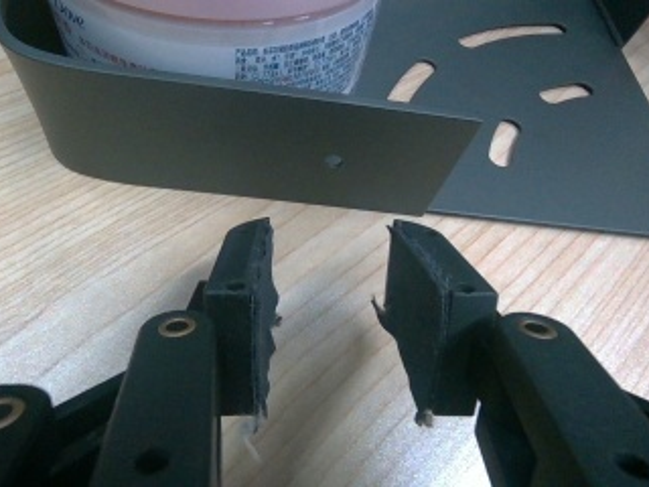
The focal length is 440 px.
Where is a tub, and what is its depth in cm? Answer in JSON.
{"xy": [213, 35], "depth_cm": 9.4}
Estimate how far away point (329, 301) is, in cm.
11.9
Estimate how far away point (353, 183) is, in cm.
12.5
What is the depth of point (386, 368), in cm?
11.1
